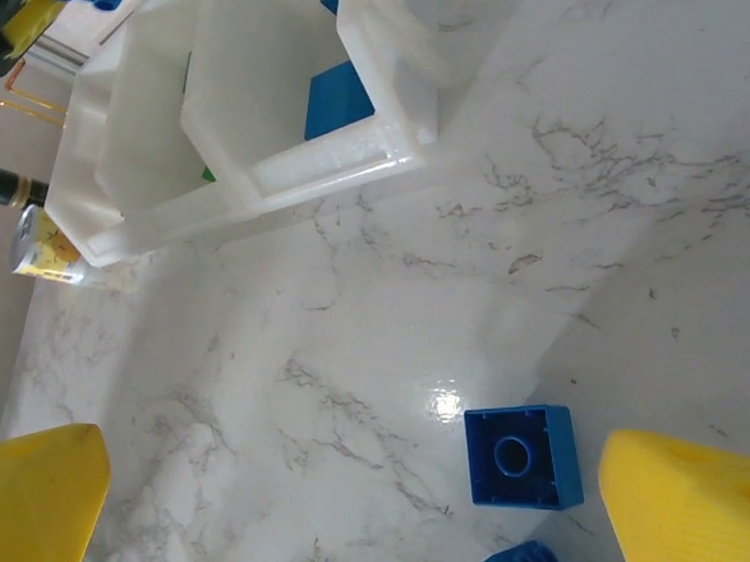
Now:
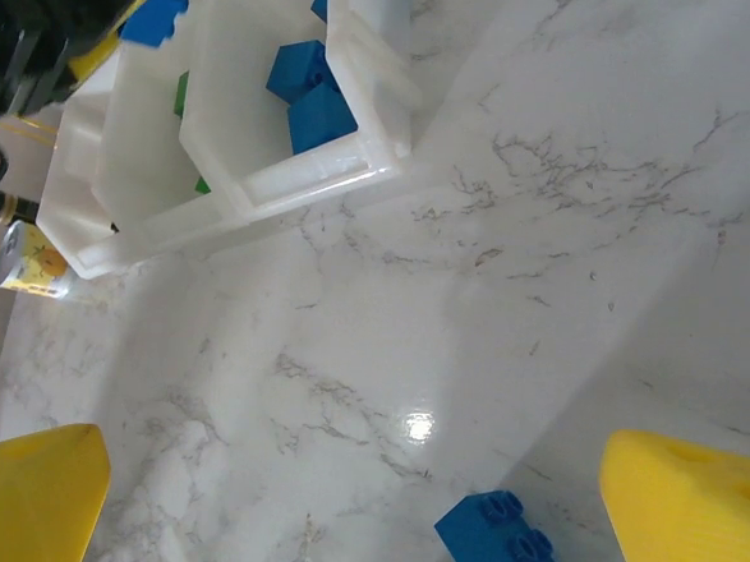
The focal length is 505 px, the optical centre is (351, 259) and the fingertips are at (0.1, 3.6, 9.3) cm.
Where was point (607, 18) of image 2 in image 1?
out of view
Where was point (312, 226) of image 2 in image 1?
[326, 220]
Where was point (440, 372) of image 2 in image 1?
[465, 394]
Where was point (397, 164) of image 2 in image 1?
[420, 152]
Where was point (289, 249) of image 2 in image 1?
[301, 244]
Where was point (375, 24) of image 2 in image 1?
out of view
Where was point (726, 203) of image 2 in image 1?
out of view
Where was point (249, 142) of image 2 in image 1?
[262, 126]
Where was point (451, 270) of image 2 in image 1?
[480, 277]
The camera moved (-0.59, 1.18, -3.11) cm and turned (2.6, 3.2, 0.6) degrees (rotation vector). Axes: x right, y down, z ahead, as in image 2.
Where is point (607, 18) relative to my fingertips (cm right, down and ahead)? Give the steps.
Match in image 1: out of view, so can't triangulate
Estimated depth ≈ 23.3 cm
Right of the camera ≈ 12.0 cm
Down from the camera ≈ -11.3 cm
Offset = (right, down, depth) - fingertips = (12.0, -11.3, 23.3) - (0.1, 3.6, 9.3) = (11.9, -14.9, 14.0) cm
Between the fingers? no
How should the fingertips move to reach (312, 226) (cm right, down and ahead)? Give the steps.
Match in image 1: (326, 220)
Lens distortion: small
Corrected for the turn = (326, 220) rotated by (-2.6, -3.2, -0.6) degrees = (297, 243)
Shift in y = 243 - 226 = 17 px
Pixels from centre = 243 - 259 = -16 px
Depth = (focal length · move down - pixels from centre · move ahead) / shift = (505 · 1.18 - (-16) · (-3.11)) / 17 = (595.9 - 49.76) / 17 = 546.14 / 17 = 32.1 cm
Right of the camera = (x - centre x) · depth / focal length = (312 - 351) · 32.1 / 505 = -2.5 cm
Down from the camera = (y - centre y) · depth / focal length = (226 - 259) · 32.1 / 505 = -2.1 cm
Offset = (right, down, depth) - fingertips = (-2.5, -2.1, 32.1) - (0.1, 3.6, 9.3) = (-2.6, -5.7, 22.8) cm
Between the fingers? no
